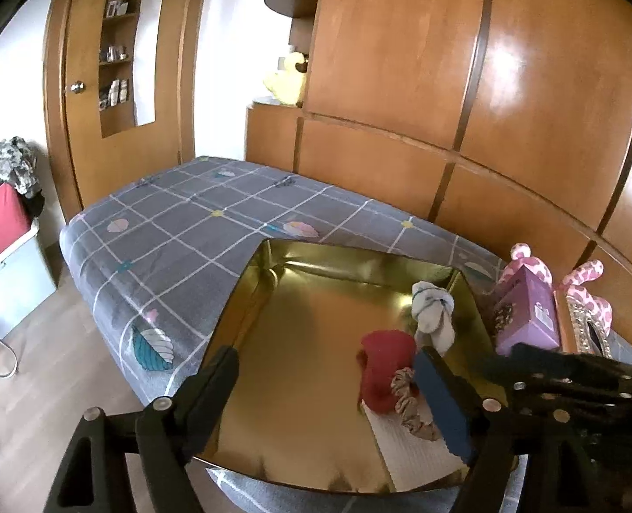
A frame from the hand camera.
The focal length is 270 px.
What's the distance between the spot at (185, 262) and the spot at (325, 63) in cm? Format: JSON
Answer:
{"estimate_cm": 55}
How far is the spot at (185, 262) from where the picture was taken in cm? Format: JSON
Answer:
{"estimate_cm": 37}
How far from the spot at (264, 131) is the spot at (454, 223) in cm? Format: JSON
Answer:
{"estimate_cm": 59}
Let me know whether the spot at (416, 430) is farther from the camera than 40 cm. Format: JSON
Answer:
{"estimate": false}
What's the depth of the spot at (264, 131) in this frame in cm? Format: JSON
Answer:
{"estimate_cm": 75}
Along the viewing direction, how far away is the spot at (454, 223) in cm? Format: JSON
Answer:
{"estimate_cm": 55}
